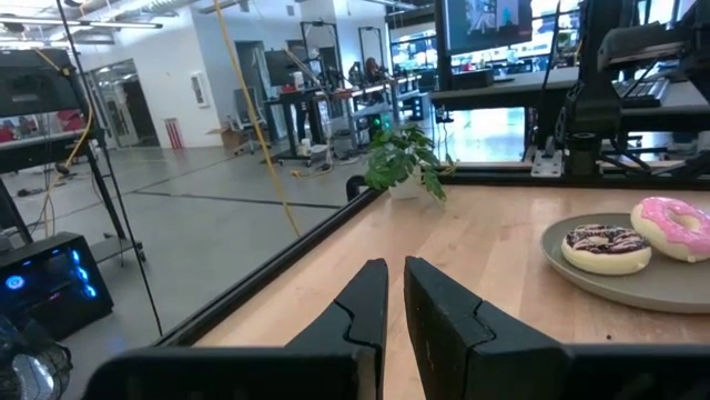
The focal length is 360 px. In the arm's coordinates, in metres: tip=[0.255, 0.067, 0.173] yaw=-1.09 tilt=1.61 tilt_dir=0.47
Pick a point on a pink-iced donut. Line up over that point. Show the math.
Pink-iced donut: pixel (677, 225)
Spot straight below the gripper: below the picture
Error right in the picture ~ 0.330 m
Error up in the picture ~ 0.269 m
Picture right, in the arm's axes = (cos(yaw), sin(yaw)) = (cos(-1.09), sin(-1.09)) = (0.462, -0.887)
Picture up, in the arm's axes = (-sin(yaw), cos(yaw)) = (0.887, 0.462)
Move = error right * picture right + error up * picture up = 0.330 * (0.462, -0.887) + 0.269 * (0.887, 0.462) = (0.391, -0.168) m
New position = tip + move = (0.255, 0.067) + (0.391, -0.168) = (0.646, -0.101) m
Length of the move = sqrt(0.391**2 + (-0.168)**2) = 0.426 m
Lined up before moving (within 0.02 m)? 0.426 >= 0.02, so no
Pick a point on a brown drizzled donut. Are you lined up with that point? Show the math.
Brown drizzled donut: pixel (605, 246)
Spot straight below the gripper: below the picture
Error right in the picture ~ 0.246 m
Error up in the picture ~ 0.261 m
Picture right, in the arm's axes = (cos(yaw), sin(yaw)) = (cos(-1.09), sin(-1.09)) = (0.462, -0.887)
Picture up, in the arm's axes = (-sin(yaw), cos(yaw)) = (0.887, 0.462)
Move = error right * picture right + error up * picture up = 0.246 * (0.462, -0.887) + 0.261 * (0.887, 0.462) = (0.345, -0.098) m
New position = tip + move = (0.255, 0.067) + (0.345, -0.098) = (0.600, -0.031) m
Length of the move = sqrt(0.345**2 + (-0.098)**2) = 0.359 m
Lined up (within 0.02 m)? 0.359 >= 0.02, so no
